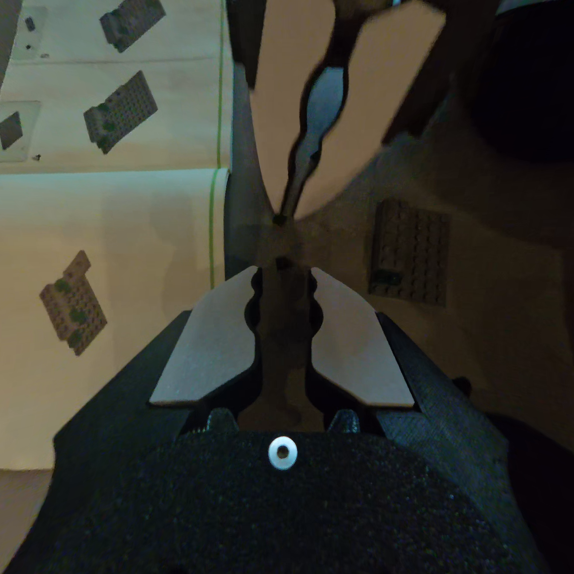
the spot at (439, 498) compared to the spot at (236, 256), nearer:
the spot at (439, 498)
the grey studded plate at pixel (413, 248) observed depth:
17 centimetres
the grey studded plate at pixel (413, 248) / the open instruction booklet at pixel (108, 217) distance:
20 centimetres
